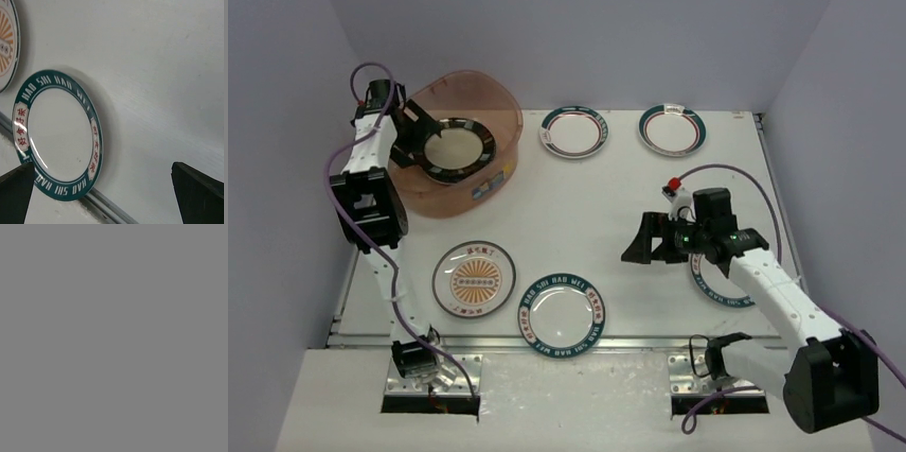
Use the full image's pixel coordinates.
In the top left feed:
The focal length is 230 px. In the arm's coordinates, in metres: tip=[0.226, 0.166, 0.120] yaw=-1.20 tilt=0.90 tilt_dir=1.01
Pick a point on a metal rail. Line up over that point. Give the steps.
Metal rail: pixel (131, 221)
Where the gripper would land: (174, 137)
Gap right in the image ≈ -0.054 m
Gap up in the image ≈ -0.120 m
Image right, in the arm's axes = (cos(yaw), sin(yaw)) = (cos(-1.20), sin(-1.20)) = (0.362, -0.932)
Image up, in the arm's axes = (-sin(yaw), cos(yaw)) = (0.932, 0.362)
Move = gap right × image right + gap up × image up = -0.054 × (0.362, -0.932) + (-0.120) × (0.932, 0.362) = (-0.131, 0.007) m
Target = tip + move = (0.226, 0.166) + (-0.131, 0.007) = (0.095, 0.173) m
Distance to move = √((-0.131)² + 0.007²) = 0.131 m
Lined up already (within 0.02 m)? 0.131 ≥ 0.02, so no
